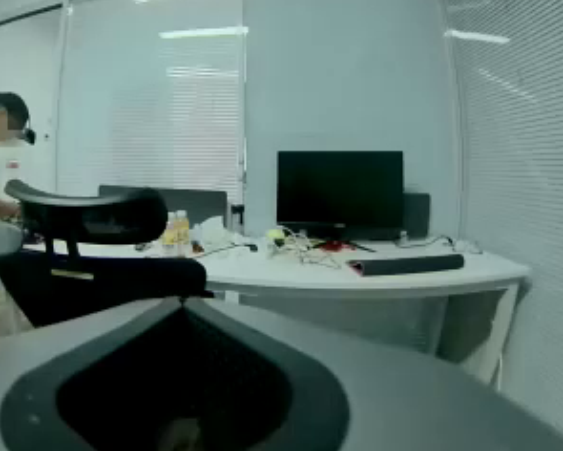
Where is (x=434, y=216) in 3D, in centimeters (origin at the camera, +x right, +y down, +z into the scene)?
(88.0, -2.4, 171.1)

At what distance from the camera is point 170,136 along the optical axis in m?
1.55

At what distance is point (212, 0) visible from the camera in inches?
55.77

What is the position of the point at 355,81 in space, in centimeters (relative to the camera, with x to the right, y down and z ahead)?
(45.8, -78.0, 155.4)

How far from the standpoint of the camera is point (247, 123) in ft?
5.13

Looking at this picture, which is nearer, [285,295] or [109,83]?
[285,295]

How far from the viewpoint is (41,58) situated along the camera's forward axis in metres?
1.38

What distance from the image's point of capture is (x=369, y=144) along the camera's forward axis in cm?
161.9

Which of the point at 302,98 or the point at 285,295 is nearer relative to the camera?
the point at 285,295

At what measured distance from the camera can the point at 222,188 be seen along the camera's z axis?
63.58 inches

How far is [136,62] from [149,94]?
25.5 centimetres

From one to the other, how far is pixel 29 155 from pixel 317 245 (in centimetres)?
204.4

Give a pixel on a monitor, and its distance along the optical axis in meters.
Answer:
(338, 190), 1.467 meters

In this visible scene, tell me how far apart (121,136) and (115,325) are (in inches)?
71.35

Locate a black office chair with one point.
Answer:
(90, 222)

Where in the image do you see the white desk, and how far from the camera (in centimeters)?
(367, 276), 113.3 centimeters

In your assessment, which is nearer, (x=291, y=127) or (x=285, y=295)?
(x=285, y=295)

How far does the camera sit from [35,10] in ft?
4.18

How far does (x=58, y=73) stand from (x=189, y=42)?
3.345 ft

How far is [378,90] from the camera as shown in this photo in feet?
5.15
